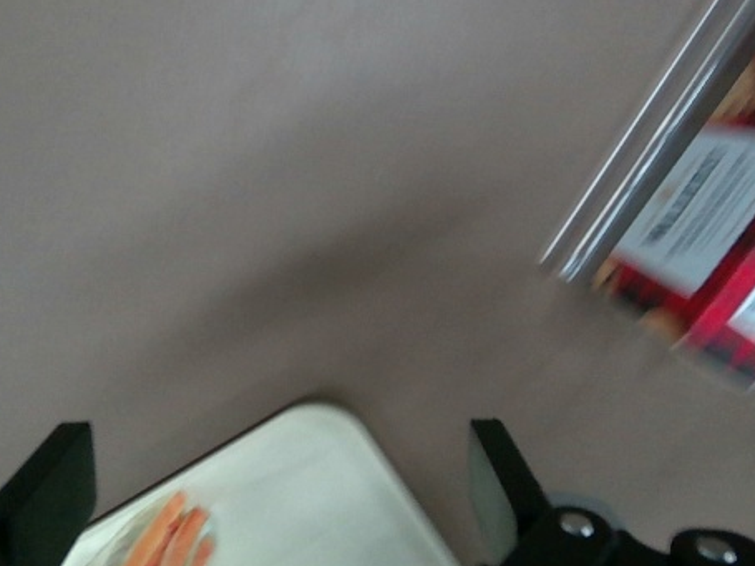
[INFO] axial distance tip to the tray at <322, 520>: 20.9 cm.
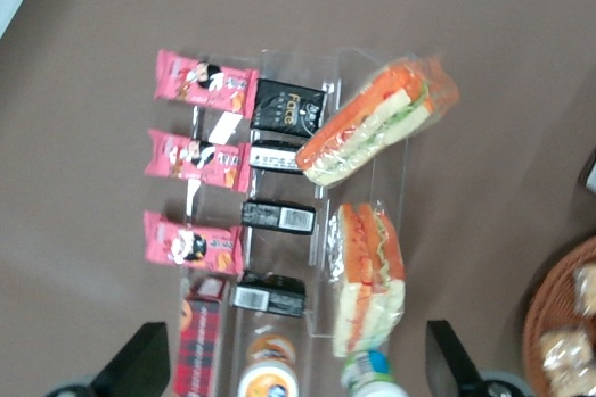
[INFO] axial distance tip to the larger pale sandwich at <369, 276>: 18.1 cm.
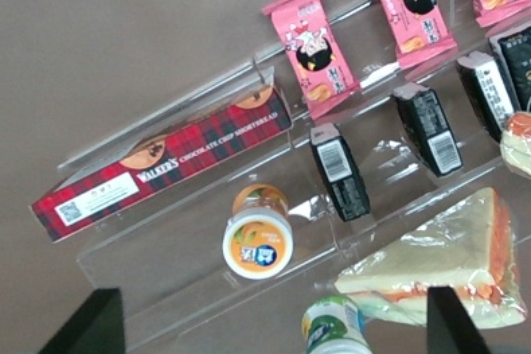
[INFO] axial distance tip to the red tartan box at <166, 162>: 29.2 cm.
